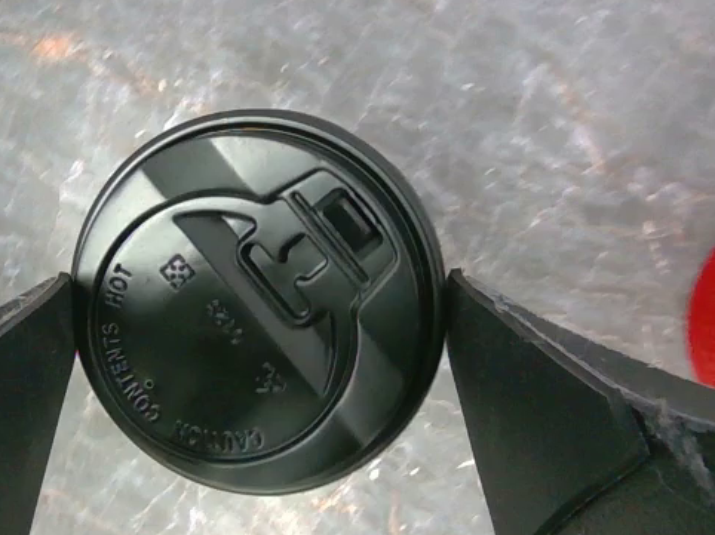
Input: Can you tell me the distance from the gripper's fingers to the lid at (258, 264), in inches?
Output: 0.5 inches
